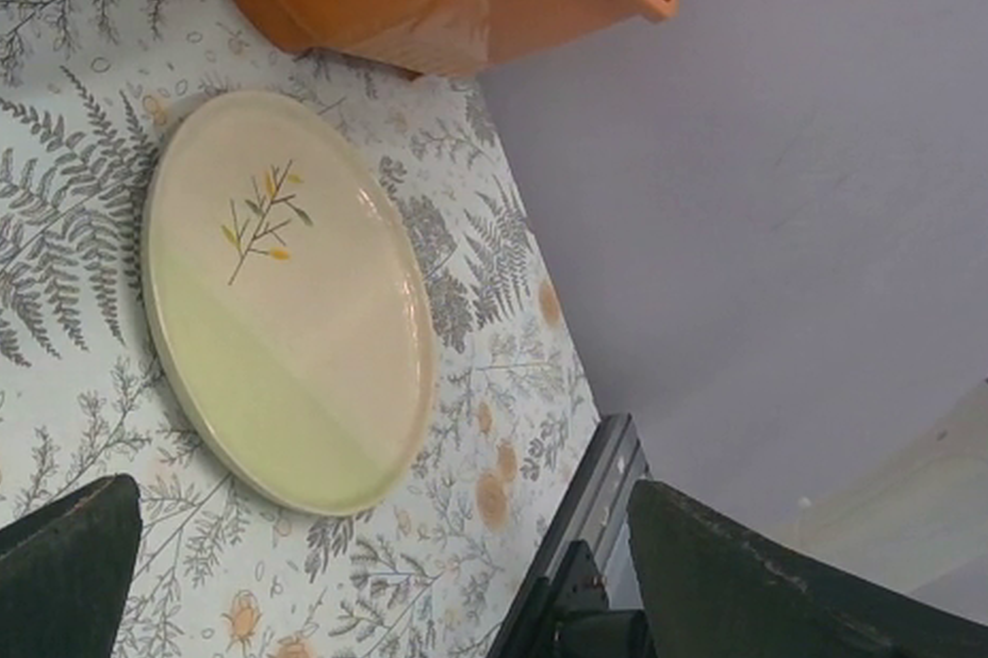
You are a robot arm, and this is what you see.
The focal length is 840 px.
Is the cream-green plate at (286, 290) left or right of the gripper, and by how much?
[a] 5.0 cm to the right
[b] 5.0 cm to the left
[b] 5.0 cm to the left
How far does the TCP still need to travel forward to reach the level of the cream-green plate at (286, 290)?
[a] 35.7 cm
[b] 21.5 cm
[b] 21.5 cm
